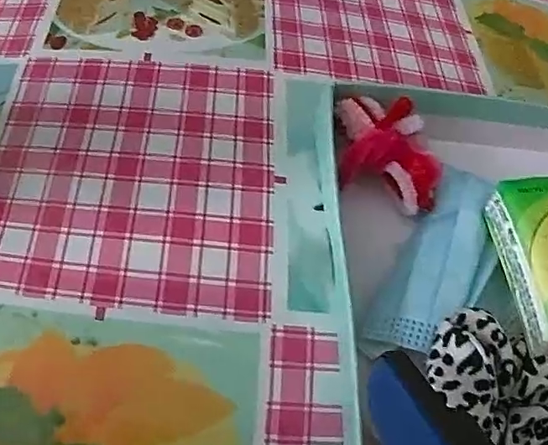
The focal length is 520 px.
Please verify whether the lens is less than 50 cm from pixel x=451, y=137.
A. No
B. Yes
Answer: B
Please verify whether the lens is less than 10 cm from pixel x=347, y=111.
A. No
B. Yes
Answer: A
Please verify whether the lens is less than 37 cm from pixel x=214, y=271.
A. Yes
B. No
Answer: A
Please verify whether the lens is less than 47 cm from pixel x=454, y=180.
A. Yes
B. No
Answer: A
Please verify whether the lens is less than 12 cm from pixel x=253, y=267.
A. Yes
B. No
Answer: B
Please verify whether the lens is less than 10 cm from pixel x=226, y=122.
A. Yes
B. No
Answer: B
